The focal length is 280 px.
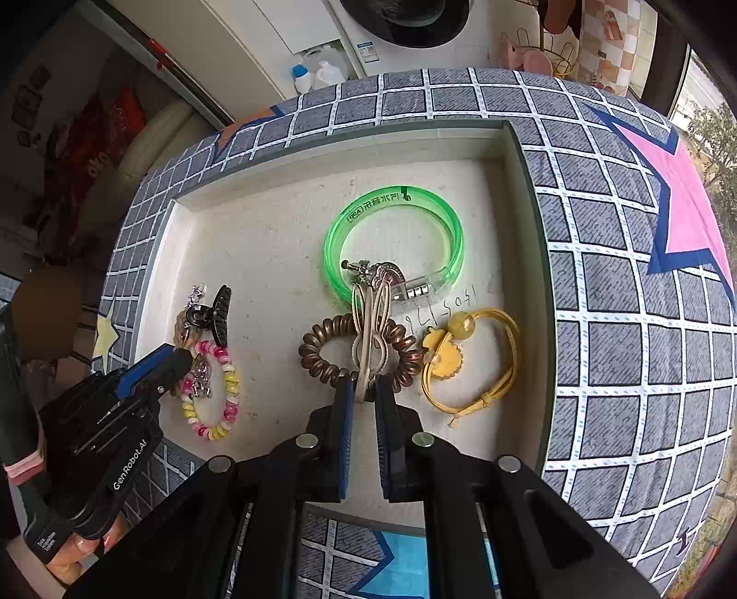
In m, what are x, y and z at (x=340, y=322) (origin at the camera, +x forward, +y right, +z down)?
(0.149, -0.010, 0.004)

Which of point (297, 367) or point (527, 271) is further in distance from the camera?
point (297, 367)

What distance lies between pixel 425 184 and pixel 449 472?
0.516 feet

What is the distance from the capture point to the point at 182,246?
233mm

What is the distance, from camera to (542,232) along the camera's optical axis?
0.101 metres

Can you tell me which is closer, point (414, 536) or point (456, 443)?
point (414, 536)

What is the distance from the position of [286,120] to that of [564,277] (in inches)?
10.65

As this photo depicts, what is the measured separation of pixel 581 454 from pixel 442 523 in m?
0.114

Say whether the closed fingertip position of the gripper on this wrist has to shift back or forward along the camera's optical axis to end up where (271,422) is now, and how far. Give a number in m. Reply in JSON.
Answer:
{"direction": "forward", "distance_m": 0.029}

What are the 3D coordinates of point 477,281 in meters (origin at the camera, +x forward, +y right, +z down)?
(0.137, 0.060, -0.017)

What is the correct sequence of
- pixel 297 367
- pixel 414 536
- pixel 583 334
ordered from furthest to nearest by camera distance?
pixel 297 367 > pixel 583 334 > pixel 414 536

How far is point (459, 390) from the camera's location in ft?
0.420

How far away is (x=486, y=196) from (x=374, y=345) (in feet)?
0.356

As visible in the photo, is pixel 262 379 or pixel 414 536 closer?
pixel 414 536

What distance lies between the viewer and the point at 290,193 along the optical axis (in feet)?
0.645

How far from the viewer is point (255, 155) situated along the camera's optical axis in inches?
9.14

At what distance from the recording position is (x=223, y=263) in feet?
0.671

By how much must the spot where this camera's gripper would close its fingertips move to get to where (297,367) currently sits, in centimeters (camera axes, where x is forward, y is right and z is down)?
(3.1, -3.7, -0.6)

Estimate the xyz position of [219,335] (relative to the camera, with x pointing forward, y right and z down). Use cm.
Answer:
(17.3, -9.3, 1.4)

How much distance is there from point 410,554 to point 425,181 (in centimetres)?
22.3

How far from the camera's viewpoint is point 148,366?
0.154 m

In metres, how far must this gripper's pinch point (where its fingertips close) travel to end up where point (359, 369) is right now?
0.011

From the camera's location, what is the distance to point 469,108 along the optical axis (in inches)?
6.53

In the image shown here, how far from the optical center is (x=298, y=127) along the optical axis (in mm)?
219

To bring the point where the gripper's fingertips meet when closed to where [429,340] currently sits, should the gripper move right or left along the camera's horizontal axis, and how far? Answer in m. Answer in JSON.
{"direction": "right", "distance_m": 0.032}

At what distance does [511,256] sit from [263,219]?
0.173 m

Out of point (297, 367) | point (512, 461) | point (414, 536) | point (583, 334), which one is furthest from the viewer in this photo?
point (297, 367)
